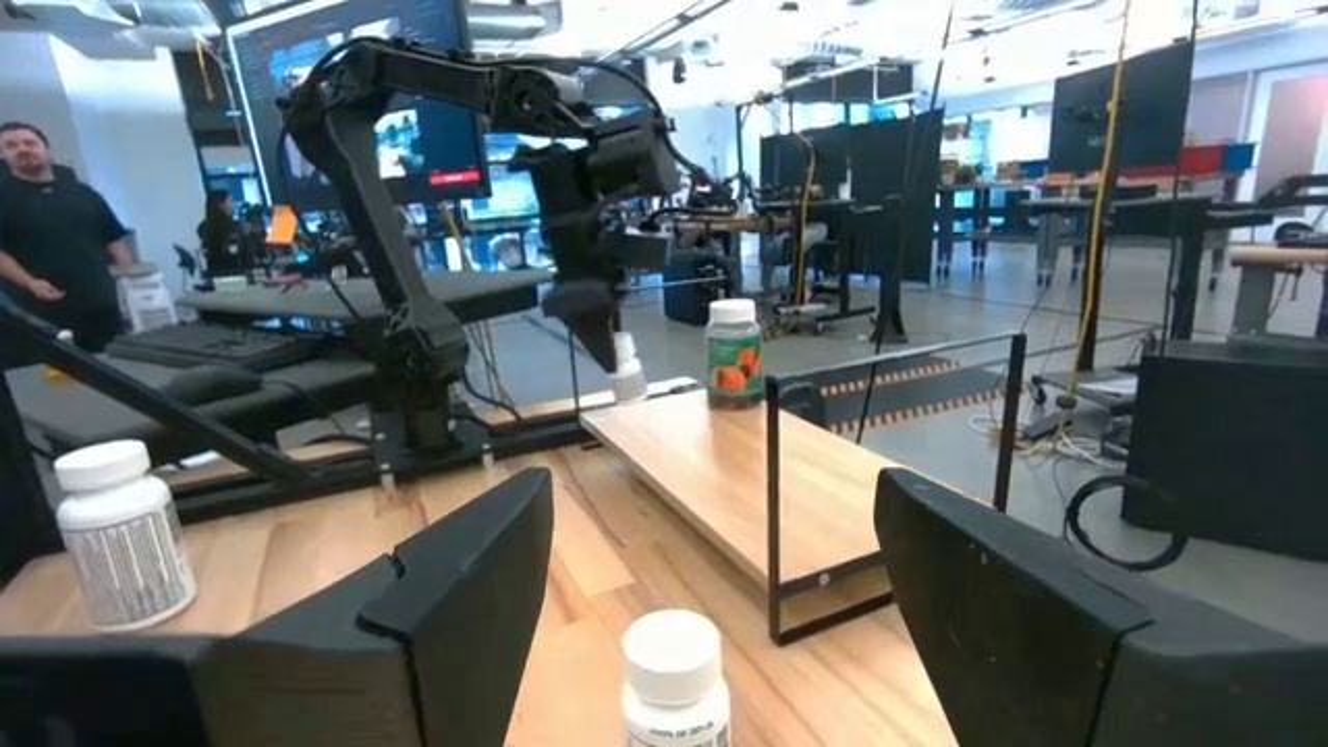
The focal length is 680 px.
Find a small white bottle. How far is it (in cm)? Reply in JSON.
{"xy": [675, 692], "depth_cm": 28.1}
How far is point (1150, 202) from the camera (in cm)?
249.1
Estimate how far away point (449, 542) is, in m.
0.08
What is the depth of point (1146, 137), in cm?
251.4
